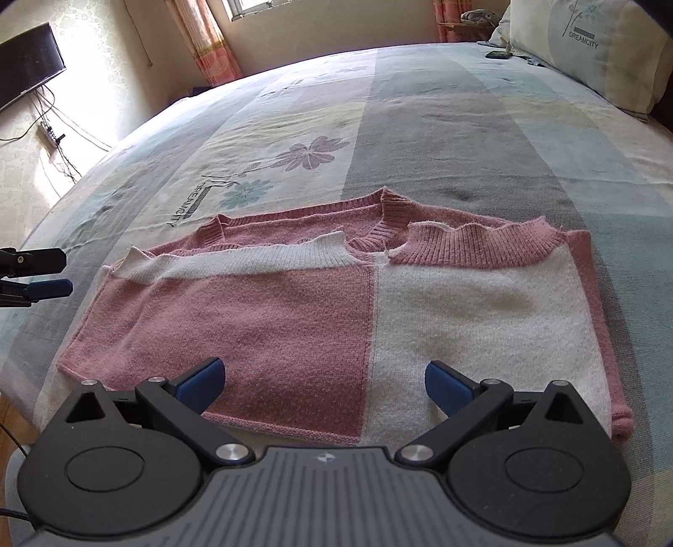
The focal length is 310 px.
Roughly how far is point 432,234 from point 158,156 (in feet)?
2.388

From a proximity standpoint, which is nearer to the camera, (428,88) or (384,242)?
(384,242)

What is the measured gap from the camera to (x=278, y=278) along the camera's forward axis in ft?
0.751

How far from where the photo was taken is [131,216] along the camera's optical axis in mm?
453

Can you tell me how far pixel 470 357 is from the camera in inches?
6.29

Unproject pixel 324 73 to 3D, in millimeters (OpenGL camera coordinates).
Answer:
(-8, 666, -802)

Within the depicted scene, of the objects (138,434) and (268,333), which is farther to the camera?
(268,333)

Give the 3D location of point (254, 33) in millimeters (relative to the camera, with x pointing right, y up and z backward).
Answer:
(-588, 2053, -1834)

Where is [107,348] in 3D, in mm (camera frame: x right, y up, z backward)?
(-211, -57, -242)

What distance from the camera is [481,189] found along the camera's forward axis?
0.893ft

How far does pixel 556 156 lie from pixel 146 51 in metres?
2.878

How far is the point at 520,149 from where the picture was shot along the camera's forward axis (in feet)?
1.011

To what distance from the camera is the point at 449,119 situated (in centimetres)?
39.3

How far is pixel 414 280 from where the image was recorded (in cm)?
19.9

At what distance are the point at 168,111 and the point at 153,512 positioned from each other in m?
1.796

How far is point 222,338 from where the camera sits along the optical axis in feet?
0.670

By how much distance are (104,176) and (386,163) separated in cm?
91.0

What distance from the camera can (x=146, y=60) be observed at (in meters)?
1.704

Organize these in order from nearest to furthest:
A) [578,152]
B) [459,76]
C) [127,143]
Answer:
[578,152], [459,76], [127,143]

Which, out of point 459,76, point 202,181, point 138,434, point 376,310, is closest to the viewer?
point 138,434

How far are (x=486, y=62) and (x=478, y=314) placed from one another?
3.041 ft

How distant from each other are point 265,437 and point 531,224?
24.2 centimetres

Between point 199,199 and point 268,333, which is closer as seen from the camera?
point 268,333
